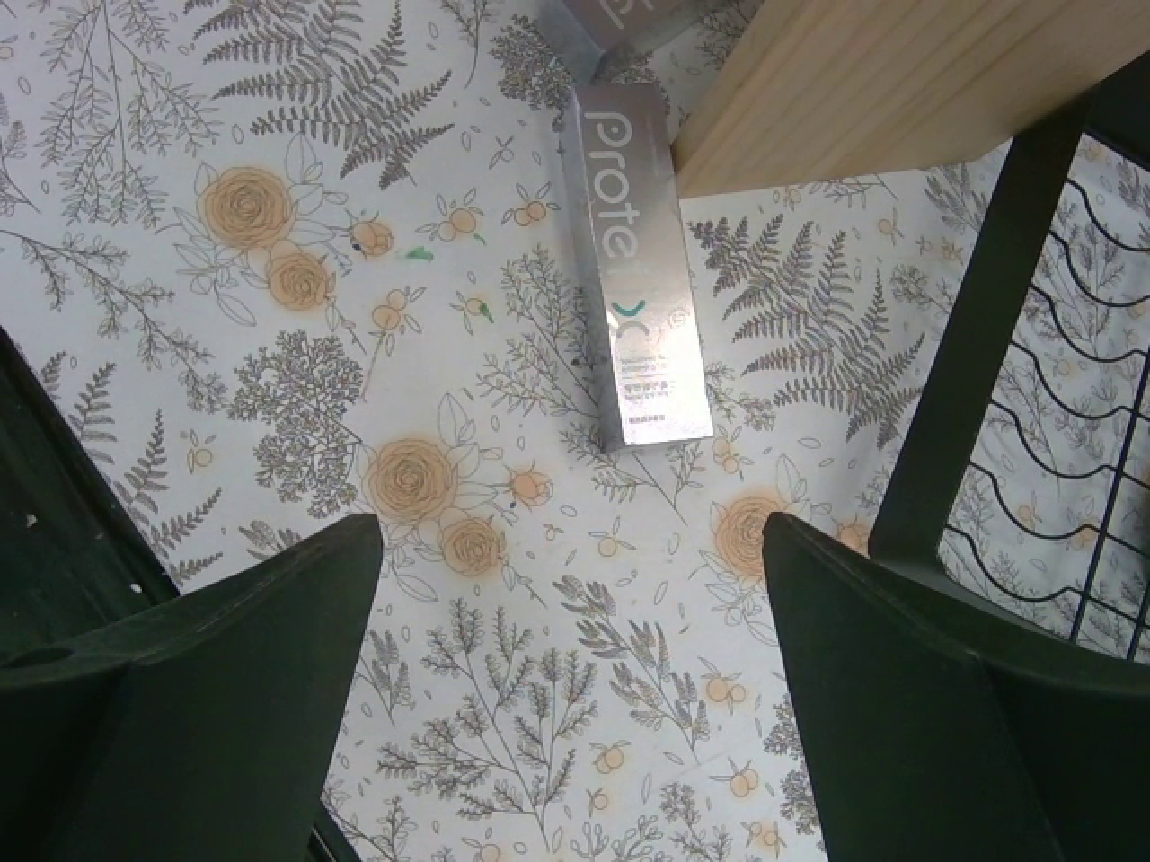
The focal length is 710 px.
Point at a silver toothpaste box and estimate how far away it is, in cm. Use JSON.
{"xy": [617, 148], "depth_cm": 32.2}
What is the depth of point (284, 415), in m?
0.32
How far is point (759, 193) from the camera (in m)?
0.38
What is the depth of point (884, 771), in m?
0.09
